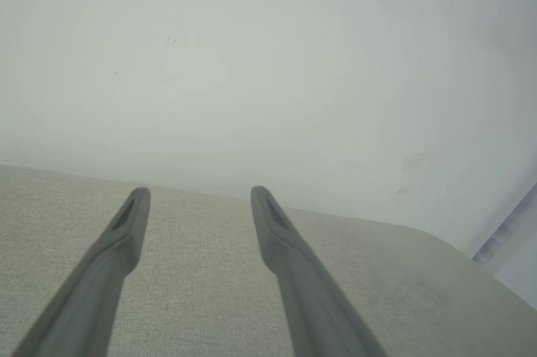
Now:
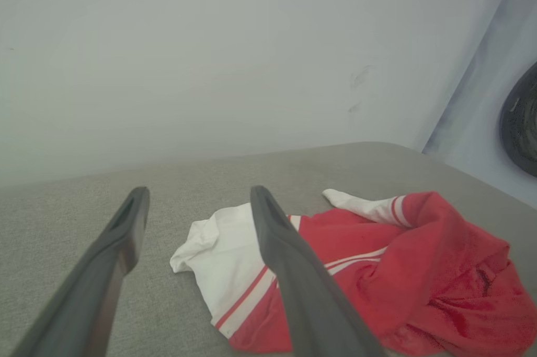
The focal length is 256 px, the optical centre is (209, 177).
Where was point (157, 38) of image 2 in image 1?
[230, 90]
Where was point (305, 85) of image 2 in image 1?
[354, 158]
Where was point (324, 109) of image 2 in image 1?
[370, 185]
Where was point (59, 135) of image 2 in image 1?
[129, 146]
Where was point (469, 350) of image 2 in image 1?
out of view
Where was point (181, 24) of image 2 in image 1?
[253, 82]
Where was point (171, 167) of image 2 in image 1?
[211, 196]
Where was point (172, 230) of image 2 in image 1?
[197, 246]
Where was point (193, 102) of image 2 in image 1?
[246, 147]
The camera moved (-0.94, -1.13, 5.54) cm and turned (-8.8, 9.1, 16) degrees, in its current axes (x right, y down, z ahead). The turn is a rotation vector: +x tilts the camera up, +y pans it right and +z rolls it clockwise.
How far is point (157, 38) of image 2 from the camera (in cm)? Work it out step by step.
Same point in image 1: (230, 90)
Lens distortion: small
Corrected for the turn = (230, 90) rotated by (8.8, -9.1, -16) degrees = (157, 46)
Shift in y = 46 - 38 = 8 px, too small to triangulate
Depth: about 48.4 cm
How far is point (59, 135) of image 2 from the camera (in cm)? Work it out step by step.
Same point in image 1: (129, 146)
Lens distortion: small
Corrected for the turn = (129, 146) rotated by (8.8, -9.1, -16) degrees = (67, 134)
Shift in x = 67 - 59 = 8 px, too small to triangulate
Depth: about 50.7 cm
